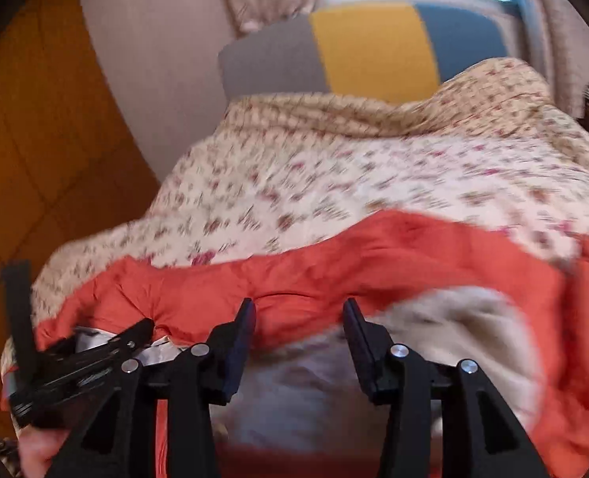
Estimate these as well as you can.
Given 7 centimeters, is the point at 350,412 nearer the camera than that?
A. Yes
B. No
B
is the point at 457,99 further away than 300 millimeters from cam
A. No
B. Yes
B
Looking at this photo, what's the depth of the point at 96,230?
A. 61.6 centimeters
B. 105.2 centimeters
B
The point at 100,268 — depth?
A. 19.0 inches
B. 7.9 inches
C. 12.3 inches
C
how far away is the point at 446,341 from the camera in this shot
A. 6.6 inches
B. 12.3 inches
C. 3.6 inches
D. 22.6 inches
C
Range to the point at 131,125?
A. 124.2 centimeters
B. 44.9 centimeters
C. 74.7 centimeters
A
